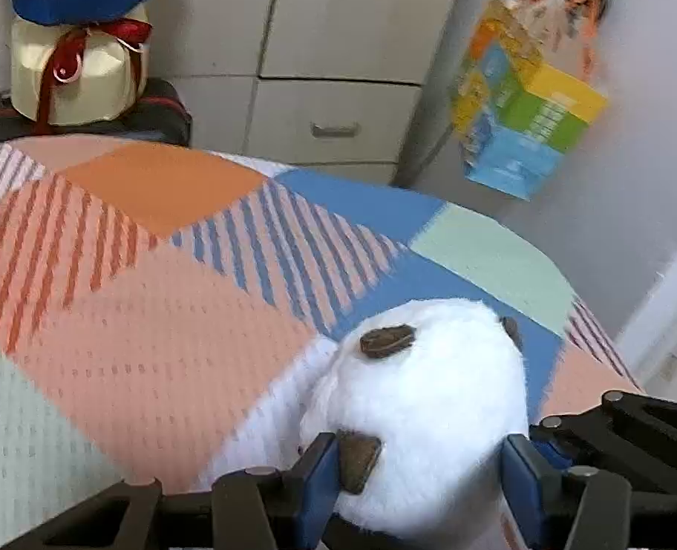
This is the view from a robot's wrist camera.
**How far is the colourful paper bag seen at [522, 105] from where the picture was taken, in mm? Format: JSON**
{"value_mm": 637}

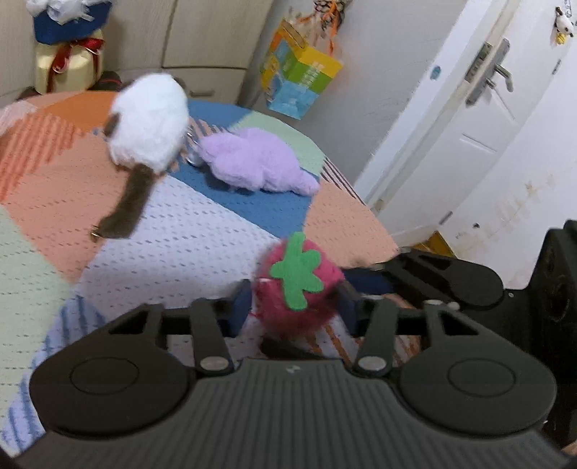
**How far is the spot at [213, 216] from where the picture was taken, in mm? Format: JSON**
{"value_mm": 203}

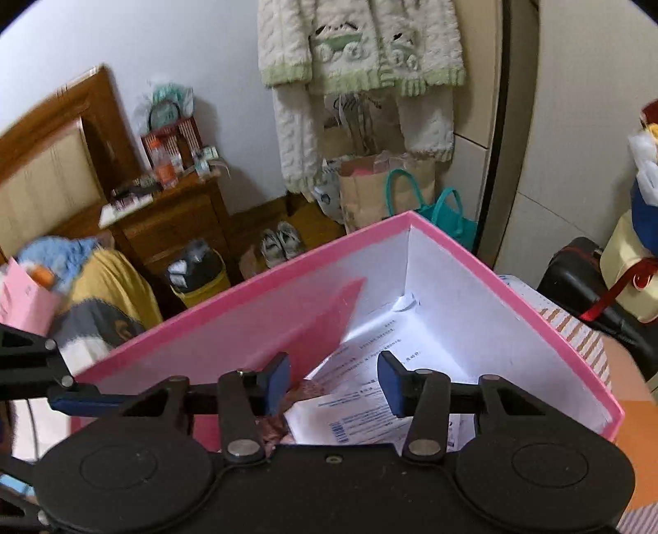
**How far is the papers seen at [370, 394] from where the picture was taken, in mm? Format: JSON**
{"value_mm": 206}

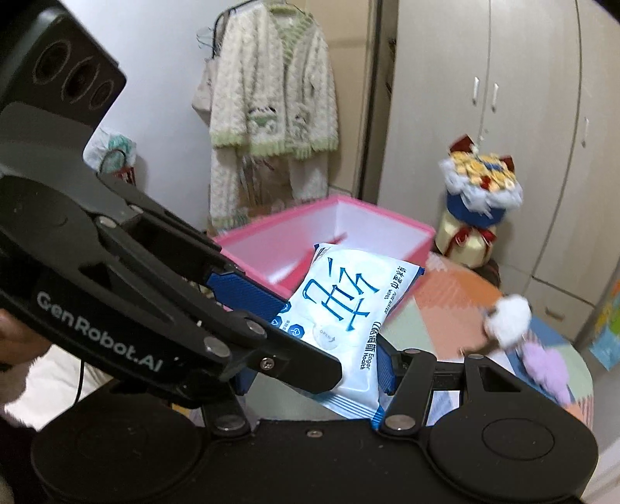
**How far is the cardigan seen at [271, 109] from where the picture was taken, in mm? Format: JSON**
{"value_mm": 934}

